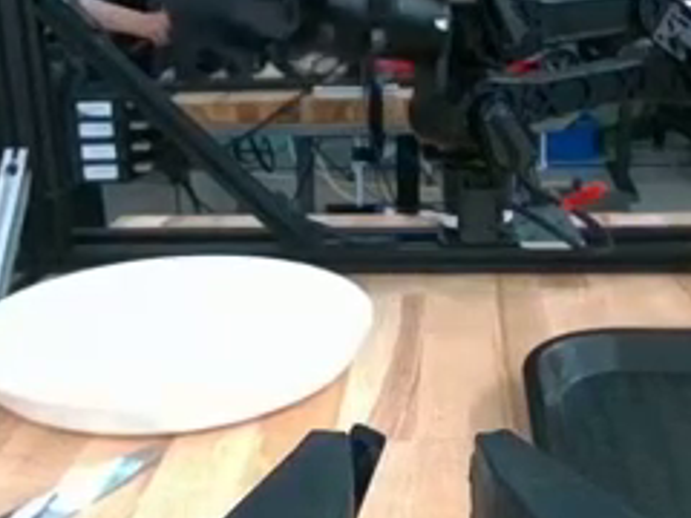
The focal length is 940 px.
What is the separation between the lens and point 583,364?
21.47 inches

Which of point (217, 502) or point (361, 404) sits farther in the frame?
point (361, 404)

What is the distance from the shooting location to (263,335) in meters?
0.628

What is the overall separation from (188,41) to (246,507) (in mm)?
596

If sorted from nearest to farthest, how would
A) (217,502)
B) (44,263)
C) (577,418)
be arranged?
(217,502) < (577,418) < (44,263)

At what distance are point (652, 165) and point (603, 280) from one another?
332.5cm

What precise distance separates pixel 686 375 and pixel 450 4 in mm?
301

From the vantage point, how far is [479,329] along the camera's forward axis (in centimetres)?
63.7

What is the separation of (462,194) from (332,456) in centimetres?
65.9

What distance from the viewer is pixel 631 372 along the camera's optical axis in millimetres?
548

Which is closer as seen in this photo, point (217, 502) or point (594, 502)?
point (594, 502)

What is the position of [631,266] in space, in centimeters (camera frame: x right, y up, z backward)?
(22.6, -0.7, -74.0)

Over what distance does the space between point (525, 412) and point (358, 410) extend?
93mm

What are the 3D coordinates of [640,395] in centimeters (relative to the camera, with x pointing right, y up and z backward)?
(16.5, -7.7, -52.0)

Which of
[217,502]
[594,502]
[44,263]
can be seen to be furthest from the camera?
[44,263]

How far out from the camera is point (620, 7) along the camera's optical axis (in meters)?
0.765

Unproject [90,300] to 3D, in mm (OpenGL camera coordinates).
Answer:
(-177, -30, -652)

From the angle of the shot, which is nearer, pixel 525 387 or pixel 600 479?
pixel 600 479

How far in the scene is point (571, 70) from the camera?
0.735 metres

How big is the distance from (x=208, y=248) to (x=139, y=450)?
330 mm

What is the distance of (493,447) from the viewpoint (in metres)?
0.098

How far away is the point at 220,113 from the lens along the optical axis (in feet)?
5.498

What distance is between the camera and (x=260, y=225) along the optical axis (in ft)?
2.741
